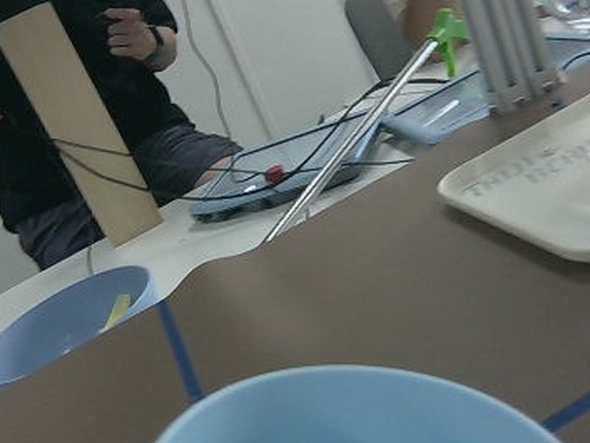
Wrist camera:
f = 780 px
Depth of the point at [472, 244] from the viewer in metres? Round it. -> The camera is 0.56m from the point at [472, 244].
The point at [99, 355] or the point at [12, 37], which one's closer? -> The closer one is the point at [99, 355].
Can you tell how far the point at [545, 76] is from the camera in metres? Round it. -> Approximately 0.74m.
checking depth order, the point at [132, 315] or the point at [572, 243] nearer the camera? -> The point at [572, 243] is closest.
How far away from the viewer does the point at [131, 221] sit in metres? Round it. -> 1.29m.
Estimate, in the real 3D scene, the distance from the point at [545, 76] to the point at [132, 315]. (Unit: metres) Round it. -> Approximately 0.45m.
